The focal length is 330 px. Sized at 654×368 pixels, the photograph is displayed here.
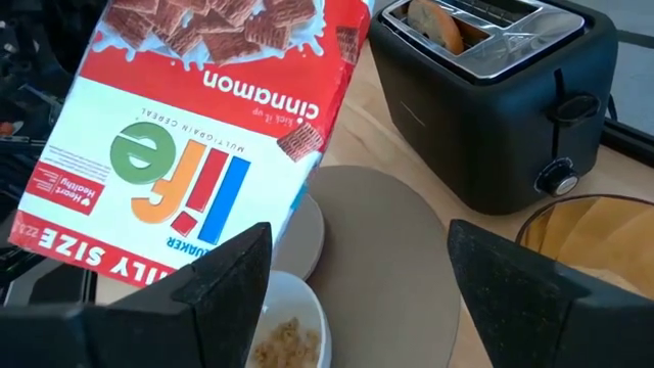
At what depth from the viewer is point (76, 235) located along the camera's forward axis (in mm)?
239

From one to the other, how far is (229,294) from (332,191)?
418 millimetres

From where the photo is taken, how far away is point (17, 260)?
70.9 cm

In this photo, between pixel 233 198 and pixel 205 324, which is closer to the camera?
pixel 205 324

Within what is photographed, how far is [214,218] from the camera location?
0.234 metres

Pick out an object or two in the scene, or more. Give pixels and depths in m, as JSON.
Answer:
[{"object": "round grey mat", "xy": [399, 256], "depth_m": 0.383}]

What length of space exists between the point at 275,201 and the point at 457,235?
0.152 meters

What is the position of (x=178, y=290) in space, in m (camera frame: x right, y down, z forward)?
(-0.028, 0.021, 0.063)

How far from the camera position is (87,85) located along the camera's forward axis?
9.77 inches

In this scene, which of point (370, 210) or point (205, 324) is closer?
point (205, 324)

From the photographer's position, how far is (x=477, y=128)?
0.274 m

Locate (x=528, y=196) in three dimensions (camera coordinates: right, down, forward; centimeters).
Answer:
(20.4, 1.4, 33.2)

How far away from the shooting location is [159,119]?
24.3 centimetres

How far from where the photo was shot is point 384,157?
0.489 m

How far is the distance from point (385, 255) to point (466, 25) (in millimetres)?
254

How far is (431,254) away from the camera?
36.9 centimetres

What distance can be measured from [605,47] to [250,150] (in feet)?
0.895

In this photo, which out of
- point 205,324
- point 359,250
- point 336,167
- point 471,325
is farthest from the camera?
point 336,167
